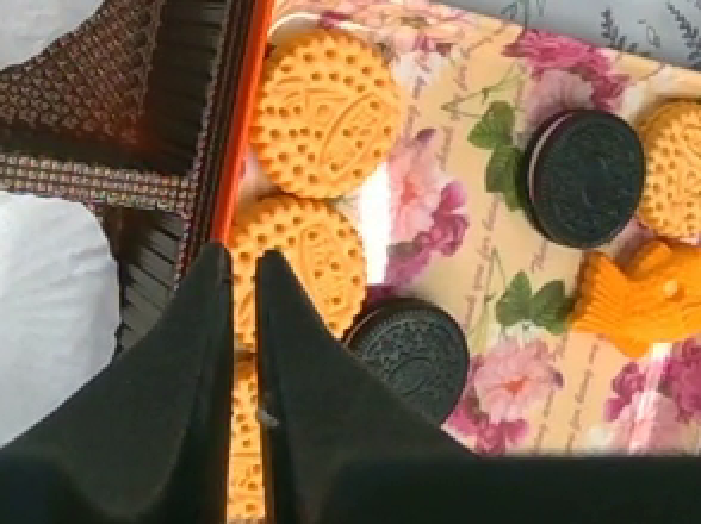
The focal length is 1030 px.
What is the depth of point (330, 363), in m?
0.099
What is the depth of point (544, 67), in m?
0.337
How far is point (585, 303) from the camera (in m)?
0.348
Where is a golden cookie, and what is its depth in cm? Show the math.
Pixel: (323, 117)
Opposite edges: (306, 197), (346, 35)
Size in pixels = √((346 - 306)² + (197 - 35)²) = 167 px
Actual size ≈ 4.7 cm
Depth = focal length · actual size / size in pixels = 1030 · 4.7 / 167 = 29.0 cm
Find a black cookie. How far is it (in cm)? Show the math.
Pixel: (582, 160)
Opposite edges: (585, 110), (585, 248)
Size in pixels = 248 - 110 = 138 px
Actual size ≈ 4.6 cm
Depth = focal length · actual size / size in pixels = 1030 · 4.6 / 138 = 34.3 cm
